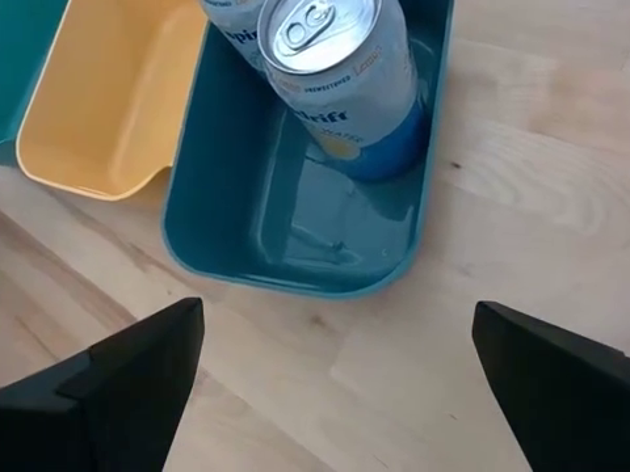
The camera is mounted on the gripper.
What's the camera's distance to the spot at x=391, y=388? 253 mm
What distance is there between the spot at x=267, y=189 and the spot at x=391, y=388? 157 mm
please estimate depth for the spot at x=500, y=239 249 mm
Which of the spot at x=273, y=20 and the spot at x=605, y=281 is the camera farther from? the spot at x=605, y=281
Between the spot at x=605, y=281 and the spot at x=612, y=405, what's the distance? 192 mm
What distance separates the spot at x=267, y=189 from the camera? 306 mm
